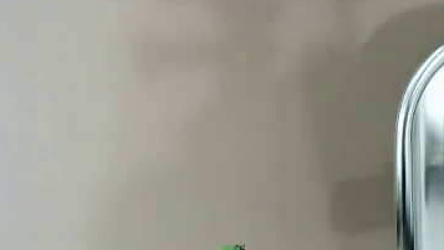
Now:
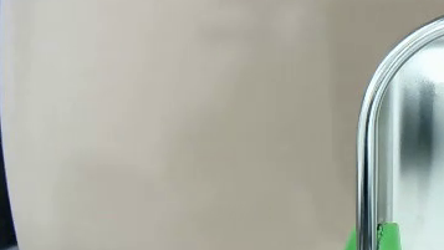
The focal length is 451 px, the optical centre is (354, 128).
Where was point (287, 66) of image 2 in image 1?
[328, 231]
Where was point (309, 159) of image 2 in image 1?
out of view
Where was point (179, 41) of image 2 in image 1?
[124, 216]
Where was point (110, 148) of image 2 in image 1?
out of view
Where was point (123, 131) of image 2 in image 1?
out of view
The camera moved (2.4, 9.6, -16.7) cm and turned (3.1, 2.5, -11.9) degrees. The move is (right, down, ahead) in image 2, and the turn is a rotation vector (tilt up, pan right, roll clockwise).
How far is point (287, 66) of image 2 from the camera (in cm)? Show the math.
In image 1: (328, 231)
Lens distortion: small
With the camera's turn undone = (328, 231) rotated by (-3.1, -2.5, 11.9) degrees = (284, 248)
Shift in y = 248 - 66 = 182 px
Pixels from centre = 248 - 128 = 120 px
Depth = (focal length * move down - pixels from centre * move ahead) / shift = (451 * 9.6 - 120 * (-16.7)) / 182 = (4329.6 - (-2004)) / 182 = 6333.6 / 182 = 34.8 cm
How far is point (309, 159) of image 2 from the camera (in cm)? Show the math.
In image 1: out of view, so can't triangulate
Estimated depth: about 36.0 cm
